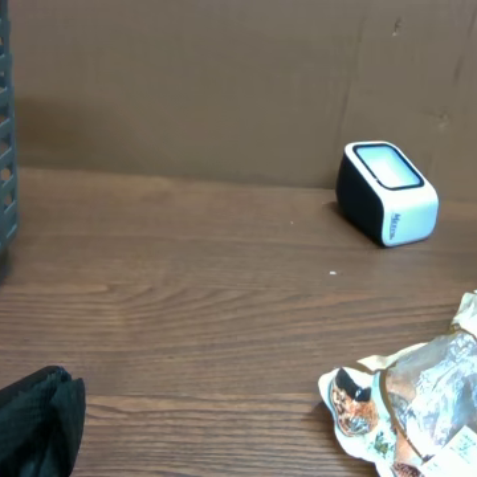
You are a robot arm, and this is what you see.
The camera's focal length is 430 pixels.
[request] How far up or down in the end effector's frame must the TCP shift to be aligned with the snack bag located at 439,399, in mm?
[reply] The gripper should go 141 millimetres down.
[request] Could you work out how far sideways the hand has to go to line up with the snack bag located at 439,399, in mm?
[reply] Something like 102 millimetres right.
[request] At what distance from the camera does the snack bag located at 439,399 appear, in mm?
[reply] 276 millimetres.
